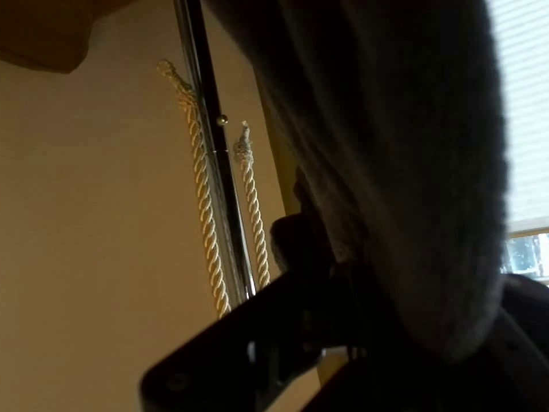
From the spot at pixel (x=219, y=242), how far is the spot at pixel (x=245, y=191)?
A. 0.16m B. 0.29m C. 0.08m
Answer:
C.
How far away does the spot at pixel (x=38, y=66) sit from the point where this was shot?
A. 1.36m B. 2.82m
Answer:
A.
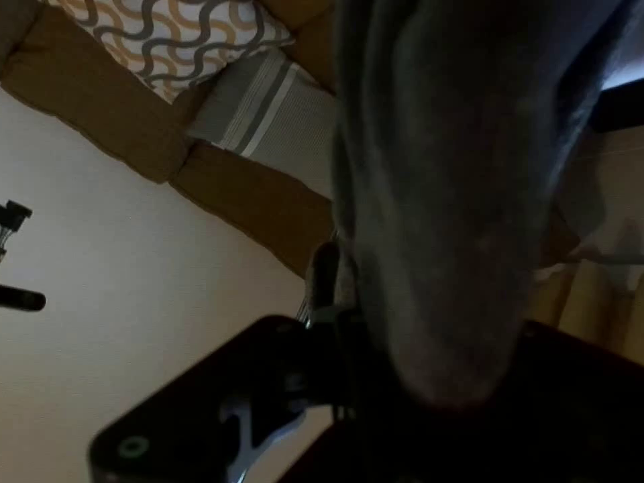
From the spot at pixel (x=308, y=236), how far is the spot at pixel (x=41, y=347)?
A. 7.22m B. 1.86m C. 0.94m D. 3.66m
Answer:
C.
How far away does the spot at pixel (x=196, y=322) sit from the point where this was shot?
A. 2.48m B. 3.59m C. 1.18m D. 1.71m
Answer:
D.
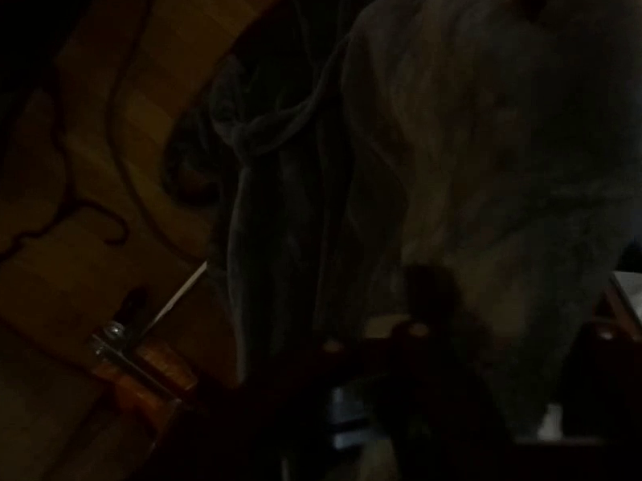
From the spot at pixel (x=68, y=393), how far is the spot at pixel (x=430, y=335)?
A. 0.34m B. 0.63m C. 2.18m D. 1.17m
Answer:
D.
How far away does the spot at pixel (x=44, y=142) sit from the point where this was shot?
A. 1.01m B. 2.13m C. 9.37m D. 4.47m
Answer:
A.
